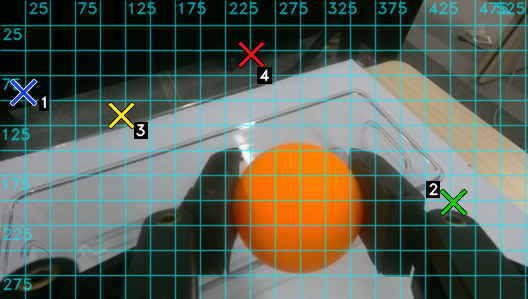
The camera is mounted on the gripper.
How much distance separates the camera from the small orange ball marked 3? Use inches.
47.2
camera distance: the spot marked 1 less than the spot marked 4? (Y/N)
Y.
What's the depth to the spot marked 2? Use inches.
10.0
